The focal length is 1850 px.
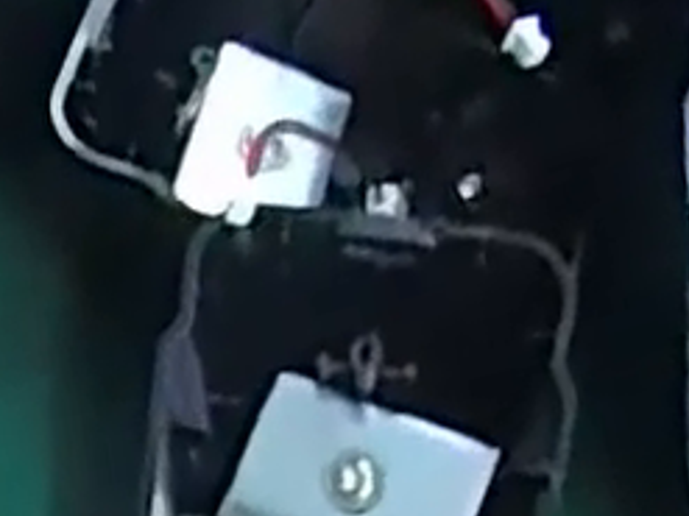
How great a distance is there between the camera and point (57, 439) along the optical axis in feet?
0.760

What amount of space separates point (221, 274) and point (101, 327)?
0.110 ft

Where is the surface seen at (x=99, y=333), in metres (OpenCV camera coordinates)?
(-0.032, 0.010, 0.243)

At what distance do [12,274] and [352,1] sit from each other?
2.32 inches

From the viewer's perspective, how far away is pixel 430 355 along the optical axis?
0.214 meters

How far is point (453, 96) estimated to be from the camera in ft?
0.815

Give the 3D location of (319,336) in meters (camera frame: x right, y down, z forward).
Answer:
(-0.003, 0.009, 0.218)

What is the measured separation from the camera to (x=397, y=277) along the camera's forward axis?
21.5 centimetres

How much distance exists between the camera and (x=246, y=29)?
25.1cm

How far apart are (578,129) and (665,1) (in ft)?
0.063

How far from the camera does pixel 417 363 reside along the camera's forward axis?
21.4 cm

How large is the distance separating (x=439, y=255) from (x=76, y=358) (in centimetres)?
5.4

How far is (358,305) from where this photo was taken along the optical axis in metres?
0.216

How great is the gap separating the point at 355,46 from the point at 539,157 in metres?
0.029

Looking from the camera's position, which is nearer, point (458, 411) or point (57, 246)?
point (458, 411)

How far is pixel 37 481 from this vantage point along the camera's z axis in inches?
8.97

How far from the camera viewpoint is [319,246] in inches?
8.48

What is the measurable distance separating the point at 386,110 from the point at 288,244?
4.3 centimetres

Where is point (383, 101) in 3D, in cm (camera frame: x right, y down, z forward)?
(0.5, -2.1, 25.3)
